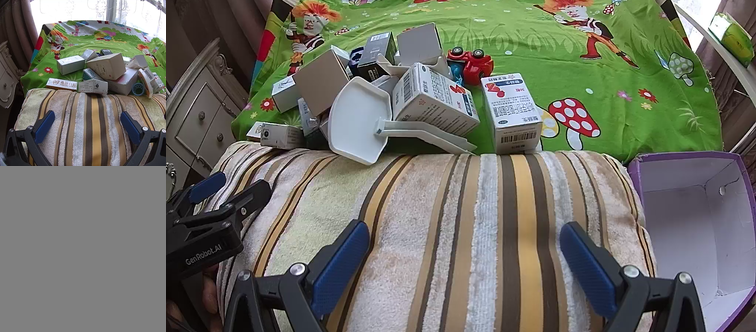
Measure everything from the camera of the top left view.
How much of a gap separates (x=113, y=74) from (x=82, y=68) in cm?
13.0

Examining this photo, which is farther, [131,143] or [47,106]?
[47,106]

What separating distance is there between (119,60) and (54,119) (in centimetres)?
17.2

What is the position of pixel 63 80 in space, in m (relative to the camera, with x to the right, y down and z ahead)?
(-0.051, -0.007, 0.207)

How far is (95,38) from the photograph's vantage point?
0.48 metres

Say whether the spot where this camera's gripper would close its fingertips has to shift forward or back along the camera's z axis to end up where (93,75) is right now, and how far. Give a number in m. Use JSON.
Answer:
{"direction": "forward", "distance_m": 0.075}

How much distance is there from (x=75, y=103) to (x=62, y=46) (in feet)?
1.23

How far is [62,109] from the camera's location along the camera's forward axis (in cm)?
11.1

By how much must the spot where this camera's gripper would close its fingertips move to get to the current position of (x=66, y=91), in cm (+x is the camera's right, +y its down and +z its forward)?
(-4.2, -2.6, 3.3)

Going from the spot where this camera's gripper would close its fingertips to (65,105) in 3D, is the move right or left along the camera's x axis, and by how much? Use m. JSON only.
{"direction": "left", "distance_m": 0.034}

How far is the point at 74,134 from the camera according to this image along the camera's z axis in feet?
0.25

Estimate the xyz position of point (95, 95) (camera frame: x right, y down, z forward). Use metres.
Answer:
(0.023, 0.024, 0.144)

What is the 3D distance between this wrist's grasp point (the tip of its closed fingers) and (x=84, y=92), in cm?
3.7

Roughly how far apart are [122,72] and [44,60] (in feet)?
0.88

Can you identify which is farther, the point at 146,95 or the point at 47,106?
the point at 146,95

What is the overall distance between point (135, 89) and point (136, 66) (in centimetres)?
6.6

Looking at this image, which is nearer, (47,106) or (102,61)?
(47,106)

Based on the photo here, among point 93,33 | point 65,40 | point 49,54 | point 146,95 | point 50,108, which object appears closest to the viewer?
point 50,108

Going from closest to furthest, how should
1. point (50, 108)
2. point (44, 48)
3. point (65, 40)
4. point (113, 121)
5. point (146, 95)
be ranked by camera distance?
1. point (113, 121)
2. point (50, 108)
3. point (146, 95)
4. point (44, 48)
5. point (65, 40)

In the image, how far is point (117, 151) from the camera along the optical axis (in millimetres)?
54

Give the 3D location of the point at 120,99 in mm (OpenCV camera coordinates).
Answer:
(70, 29, 132)

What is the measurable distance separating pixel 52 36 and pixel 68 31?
0.17 metres

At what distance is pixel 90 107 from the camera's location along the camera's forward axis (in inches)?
4.37

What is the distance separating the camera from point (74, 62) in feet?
0.78

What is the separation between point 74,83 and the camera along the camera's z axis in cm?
20.7

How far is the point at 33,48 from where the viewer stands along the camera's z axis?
496 millimetres

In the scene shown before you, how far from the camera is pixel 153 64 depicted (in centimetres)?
30.2
